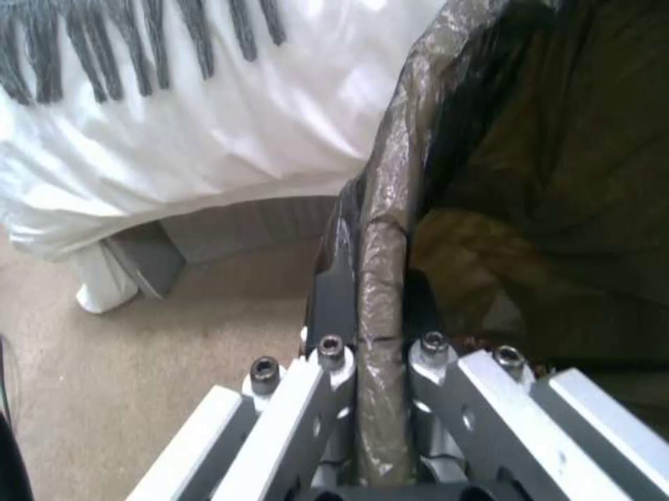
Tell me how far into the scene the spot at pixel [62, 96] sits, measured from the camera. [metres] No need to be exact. about 0.44 metres
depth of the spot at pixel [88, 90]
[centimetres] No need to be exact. about 43 centimetres
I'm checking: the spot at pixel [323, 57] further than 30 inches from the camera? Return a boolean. false
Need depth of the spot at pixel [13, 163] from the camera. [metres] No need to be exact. about 0.52 metres
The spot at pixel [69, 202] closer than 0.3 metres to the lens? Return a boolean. false
